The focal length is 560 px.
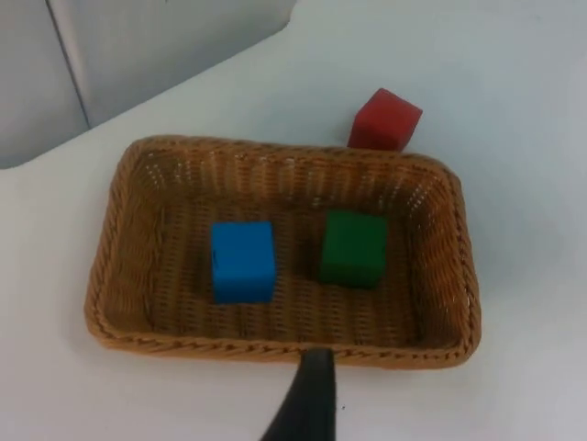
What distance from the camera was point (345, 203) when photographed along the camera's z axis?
526mm

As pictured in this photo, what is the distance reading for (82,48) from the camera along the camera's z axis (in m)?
0.521

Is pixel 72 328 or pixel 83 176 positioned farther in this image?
pixel 83 176

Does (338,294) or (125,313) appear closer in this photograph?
(125,313)

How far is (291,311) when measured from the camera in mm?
474

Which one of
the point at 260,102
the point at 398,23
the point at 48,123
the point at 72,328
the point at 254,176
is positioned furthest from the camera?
the point at 398,23

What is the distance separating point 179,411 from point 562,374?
1.048 ft

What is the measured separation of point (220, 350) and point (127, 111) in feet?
0.973

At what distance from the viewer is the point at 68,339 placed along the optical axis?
17.85 inches

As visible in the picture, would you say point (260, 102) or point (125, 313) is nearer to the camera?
point (125, 313)

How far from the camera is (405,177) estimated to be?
0.506m

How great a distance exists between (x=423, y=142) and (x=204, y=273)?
10.83 inches

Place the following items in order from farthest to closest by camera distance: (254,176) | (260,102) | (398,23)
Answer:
1. (398,23)
2. (260,102)
3. (254,176)

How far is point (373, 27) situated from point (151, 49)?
0.883 ft

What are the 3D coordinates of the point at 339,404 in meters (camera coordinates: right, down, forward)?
(0.034, 0.138, 0.449)

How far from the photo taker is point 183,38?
60.2cm

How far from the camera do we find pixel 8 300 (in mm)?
464

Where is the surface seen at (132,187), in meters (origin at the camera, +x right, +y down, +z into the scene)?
(-0.135, -0.035, 0.465)

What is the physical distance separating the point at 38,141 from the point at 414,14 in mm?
463

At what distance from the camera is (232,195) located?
0.518 m

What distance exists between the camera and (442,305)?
458 mm

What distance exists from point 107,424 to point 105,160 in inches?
9.72

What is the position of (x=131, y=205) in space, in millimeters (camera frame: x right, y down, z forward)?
(-135, -21, 460)
